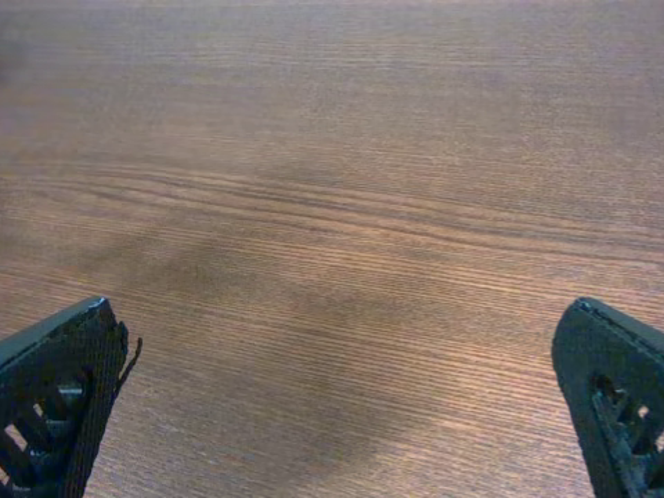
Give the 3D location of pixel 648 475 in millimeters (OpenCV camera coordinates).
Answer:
(54, 39, 75)

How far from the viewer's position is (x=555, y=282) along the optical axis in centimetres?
27.8

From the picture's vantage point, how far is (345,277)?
0.306 metres

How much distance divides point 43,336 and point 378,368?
20.2 centimetres

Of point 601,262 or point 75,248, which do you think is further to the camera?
point 75,248

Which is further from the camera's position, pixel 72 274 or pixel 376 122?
pixel 376 122

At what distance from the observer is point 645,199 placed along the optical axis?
1.037 feet

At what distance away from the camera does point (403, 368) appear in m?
0.254

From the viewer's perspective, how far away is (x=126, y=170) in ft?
1.434

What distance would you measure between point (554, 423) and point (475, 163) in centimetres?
21.8

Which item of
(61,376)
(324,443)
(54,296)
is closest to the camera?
(61,376)

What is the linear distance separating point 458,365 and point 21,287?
0.324 m

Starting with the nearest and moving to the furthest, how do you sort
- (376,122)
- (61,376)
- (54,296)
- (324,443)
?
(61,376), (324,443), (54,296), (376,122)

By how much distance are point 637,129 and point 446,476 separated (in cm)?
33.1

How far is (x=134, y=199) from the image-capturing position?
40.2 centimetres

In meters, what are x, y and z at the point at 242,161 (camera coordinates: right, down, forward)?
(-0.083, -0.082, 0.421)

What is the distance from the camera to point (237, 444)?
0.237 metres

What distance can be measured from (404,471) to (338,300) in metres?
0.111

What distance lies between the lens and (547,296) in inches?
10.74

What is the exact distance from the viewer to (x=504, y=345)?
0.833ft

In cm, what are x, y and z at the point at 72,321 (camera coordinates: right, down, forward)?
(-4.8, 1.3, 8.3)

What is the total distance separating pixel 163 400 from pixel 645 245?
317 mm
